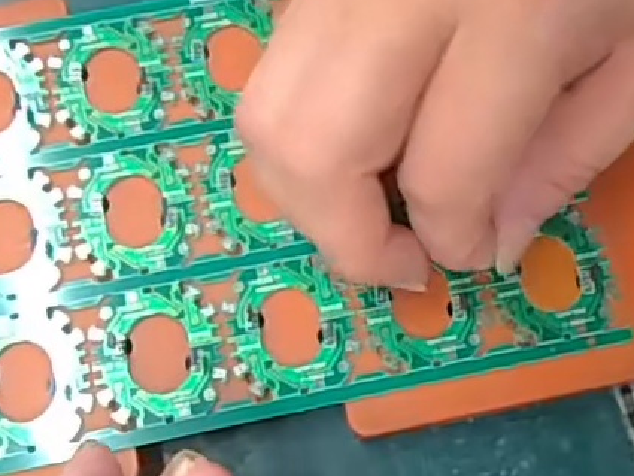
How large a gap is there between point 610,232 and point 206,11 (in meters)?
0.126

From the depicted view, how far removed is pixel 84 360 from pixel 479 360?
9.9 cm

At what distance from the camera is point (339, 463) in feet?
0.725

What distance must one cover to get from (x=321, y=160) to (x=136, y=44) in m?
0.096

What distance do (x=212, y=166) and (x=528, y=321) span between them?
3.62 inches

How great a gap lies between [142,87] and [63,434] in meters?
0.096

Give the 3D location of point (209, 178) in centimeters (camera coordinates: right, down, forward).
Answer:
(-2.9, -1.6, 22.8)

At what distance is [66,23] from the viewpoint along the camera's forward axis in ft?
0.794

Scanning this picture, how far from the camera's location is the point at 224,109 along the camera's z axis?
0.235 metres

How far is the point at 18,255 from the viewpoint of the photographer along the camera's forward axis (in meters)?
0.222

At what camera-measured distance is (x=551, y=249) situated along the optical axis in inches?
8.80

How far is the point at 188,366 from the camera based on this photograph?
213 millimetres

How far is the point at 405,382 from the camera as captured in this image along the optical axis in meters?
0.211

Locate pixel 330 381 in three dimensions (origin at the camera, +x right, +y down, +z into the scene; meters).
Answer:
(0.003, 0.036, 0.211)

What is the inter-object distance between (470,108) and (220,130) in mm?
87

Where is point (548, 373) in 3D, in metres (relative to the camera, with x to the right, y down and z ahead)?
(0.058, 0.034, 0.213)

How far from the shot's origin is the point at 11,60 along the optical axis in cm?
23.9

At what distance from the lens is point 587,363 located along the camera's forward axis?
213 mm
